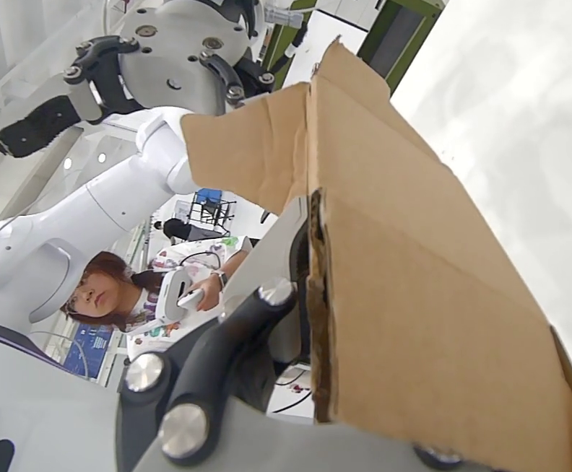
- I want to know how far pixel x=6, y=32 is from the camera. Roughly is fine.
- 392 centimetres
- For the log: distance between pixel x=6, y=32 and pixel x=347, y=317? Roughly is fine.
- 564 centimetres
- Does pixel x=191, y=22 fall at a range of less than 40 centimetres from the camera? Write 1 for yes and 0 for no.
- 1
